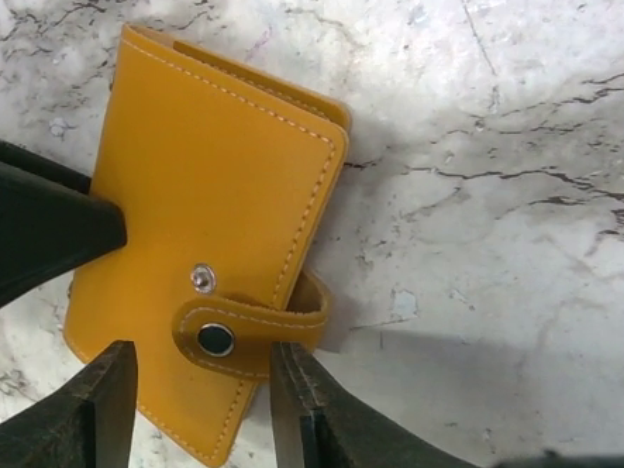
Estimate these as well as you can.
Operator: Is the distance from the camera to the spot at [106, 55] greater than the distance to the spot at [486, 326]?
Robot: Yep.
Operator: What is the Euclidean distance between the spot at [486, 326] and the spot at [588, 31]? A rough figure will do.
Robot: About 0.07 meters.
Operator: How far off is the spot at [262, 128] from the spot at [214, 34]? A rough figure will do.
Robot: About 0.04 meters.
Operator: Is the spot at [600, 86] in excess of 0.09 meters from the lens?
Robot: Yep.
